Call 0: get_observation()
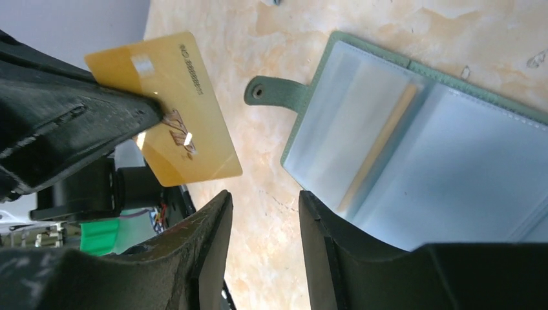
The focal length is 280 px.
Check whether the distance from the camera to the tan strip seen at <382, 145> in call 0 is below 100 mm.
No.
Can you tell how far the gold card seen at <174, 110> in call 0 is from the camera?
Around 143 mm.
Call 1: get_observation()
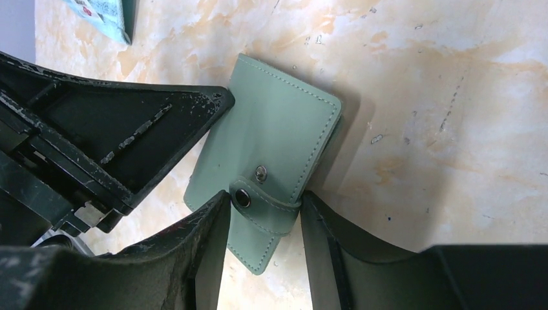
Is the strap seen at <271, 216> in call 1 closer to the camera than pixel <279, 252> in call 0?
Yes.
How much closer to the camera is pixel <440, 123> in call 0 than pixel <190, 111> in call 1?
25 mm.
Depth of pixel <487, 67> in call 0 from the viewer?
Around 122 mm.
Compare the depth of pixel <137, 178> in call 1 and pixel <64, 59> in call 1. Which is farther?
Pixel <64, 59> in call 1.
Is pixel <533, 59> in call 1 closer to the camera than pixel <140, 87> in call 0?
Yes.
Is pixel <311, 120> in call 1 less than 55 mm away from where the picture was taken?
No.
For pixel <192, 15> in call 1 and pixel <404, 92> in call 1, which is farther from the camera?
Pixel <192, 15> in call 1.
